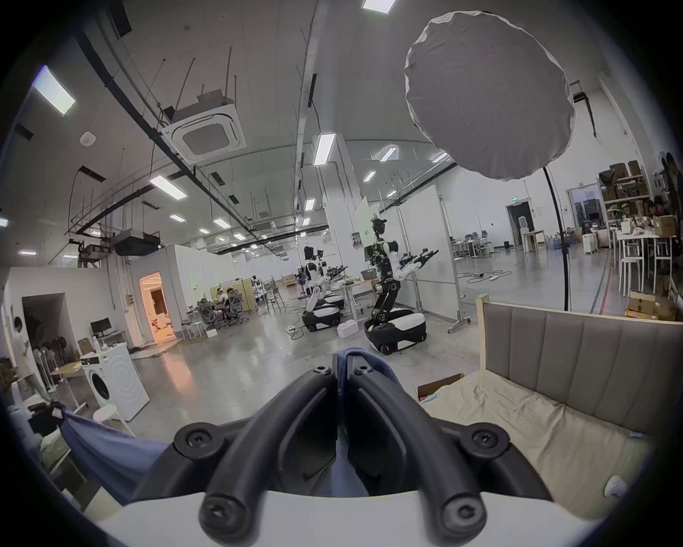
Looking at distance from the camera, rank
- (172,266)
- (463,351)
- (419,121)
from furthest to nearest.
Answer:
1. (172,266)
2. (463,351)
3. (419,121)

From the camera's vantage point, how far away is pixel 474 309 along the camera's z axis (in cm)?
268.6

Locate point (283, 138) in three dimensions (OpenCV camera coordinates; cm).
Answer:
(-178.9, -420.4, 520.9)

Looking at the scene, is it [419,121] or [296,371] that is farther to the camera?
[296,371]

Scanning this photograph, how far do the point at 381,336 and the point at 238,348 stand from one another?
299.0 cm

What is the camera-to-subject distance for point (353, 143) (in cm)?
650.0

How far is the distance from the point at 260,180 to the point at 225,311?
16.143 ft

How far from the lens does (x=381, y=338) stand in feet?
7.022

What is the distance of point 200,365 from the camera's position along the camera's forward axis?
2809 mm

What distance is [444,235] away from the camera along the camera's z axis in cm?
221.7

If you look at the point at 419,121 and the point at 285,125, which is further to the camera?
the point at 285,125

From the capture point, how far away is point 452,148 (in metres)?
0.801

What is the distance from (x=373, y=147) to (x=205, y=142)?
6.384m

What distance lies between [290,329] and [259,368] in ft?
4.481

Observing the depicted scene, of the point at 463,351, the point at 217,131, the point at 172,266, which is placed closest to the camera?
the point at 463,351

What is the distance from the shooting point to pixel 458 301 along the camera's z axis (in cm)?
224.8

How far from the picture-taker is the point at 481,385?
684 mm

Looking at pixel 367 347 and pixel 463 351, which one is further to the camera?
pixel 367 347

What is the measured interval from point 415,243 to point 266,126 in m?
5.069

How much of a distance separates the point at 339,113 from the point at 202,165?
4606 millimetres

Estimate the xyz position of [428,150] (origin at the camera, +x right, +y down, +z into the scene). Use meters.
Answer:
(3.743, -5.333, 7.149)

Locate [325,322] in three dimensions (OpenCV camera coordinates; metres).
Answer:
(-0.296, 0.885, 3.642)

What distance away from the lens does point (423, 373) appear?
1.619 meters
